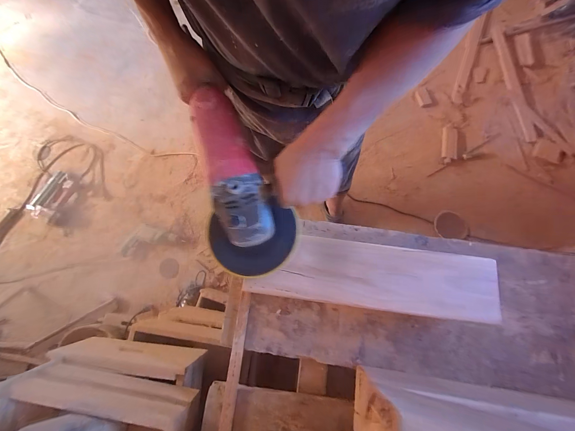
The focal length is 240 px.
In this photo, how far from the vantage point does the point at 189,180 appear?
133.2cm

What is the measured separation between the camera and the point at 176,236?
48.95 inches

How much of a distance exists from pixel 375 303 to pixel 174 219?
114.9cm

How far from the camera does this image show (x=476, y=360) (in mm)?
510

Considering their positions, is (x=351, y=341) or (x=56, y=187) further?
(x=56, y=187)

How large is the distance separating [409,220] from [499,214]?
1.640ft

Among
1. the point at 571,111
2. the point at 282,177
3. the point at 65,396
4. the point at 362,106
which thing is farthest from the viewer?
the point at 571,111

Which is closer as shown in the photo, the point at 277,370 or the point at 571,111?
the point at 277,370

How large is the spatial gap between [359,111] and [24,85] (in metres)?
2.198

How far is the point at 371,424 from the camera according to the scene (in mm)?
351

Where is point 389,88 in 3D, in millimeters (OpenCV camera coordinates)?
(119, -149, 282)

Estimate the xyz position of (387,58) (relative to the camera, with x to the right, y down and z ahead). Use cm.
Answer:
(11.2, -17.6, 27.1)

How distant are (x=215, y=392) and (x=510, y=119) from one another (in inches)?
81.64

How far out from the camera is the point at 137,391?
533 mm

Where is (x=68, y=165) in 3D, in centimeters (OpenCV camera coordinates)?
(-133.5, -30.2, 147.6)

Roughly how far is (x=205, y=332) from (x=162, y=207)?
2.505ft

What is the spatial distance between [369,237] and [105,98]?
1819mm

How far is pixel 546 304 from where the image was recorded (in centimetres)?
54.0

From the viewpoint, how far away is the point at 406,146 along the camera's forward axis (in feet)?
4.755

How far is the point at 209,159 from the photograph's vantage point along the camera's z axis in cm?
36.1

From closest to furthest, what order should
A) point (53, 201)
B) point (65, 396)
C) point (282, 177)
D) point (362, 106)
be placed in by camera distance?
point (362, 106) → point (282, 177) → point (65, 396) → point (53, 201)

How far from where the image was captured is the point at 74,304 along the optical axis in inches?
45.14
